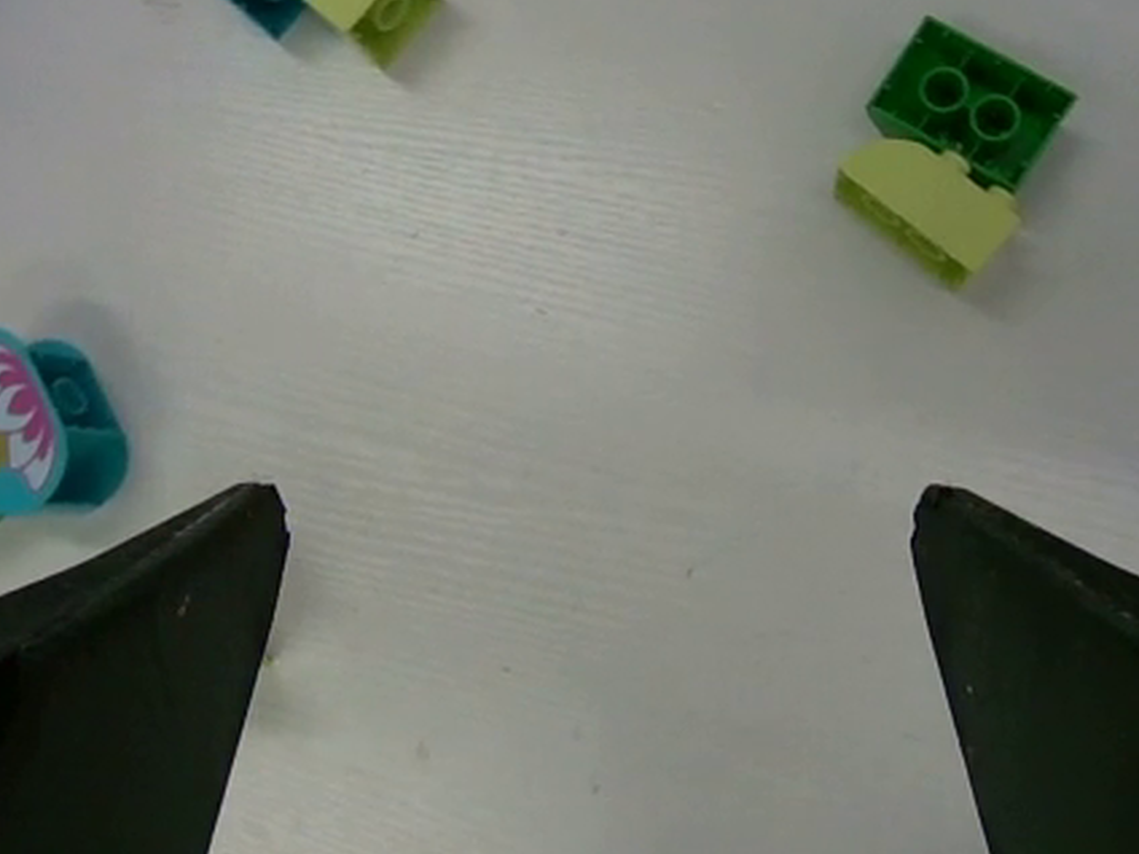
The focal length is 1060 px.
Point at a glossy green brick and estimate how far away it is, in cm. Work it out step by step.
Pixel: (952, 95)
Edges: (892, 67), (1043, 149)
Size in pixels = √((1043 - 892)² + (149 - 67)²) = 172 px
Real size ≈ 4.7 cm
Distance from the camera = focal length × real size / size in pixels = 1060 × 4.7 / 172 = 29.0 cm
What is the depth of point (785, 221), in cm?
31.7
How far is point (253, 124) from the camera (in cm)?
35.5
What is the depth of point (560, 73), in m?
0.34
